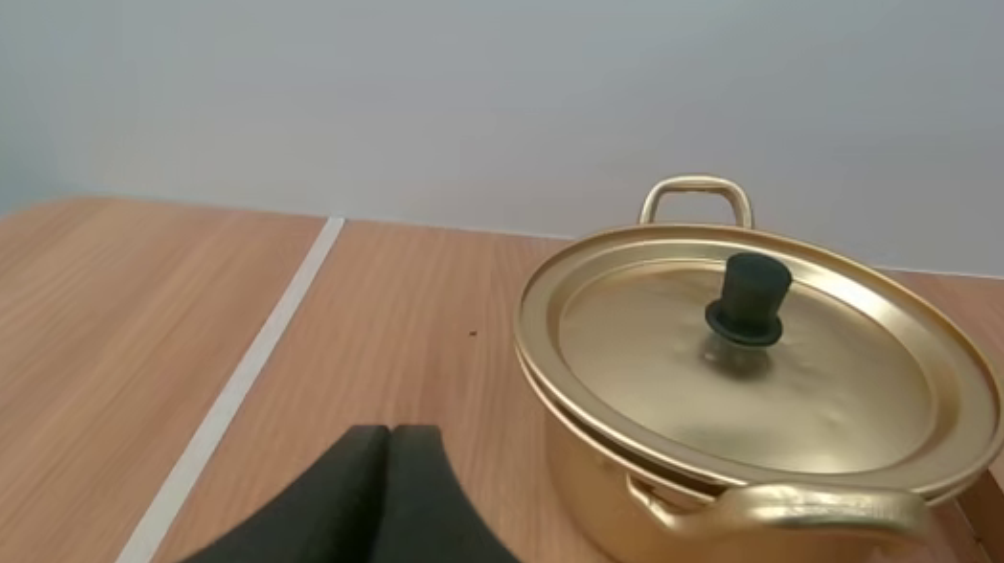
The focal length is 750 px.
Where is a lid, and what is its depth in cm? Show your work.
Position in the image: (738, 357)
Opposite edges: (564, 250), (953, 487)
Size in the image = √((953 − 564)² + (487 − 250)²) = 456 px
Physical size ≈ 16.8 cm
Depth = focal length × physical size / size in the image = 750 × 16.8 / 456 = 27.6 cm
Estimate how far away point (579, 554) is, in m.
0.277
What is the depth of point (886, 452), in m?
0.224
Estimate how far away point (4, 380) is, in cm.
34.7
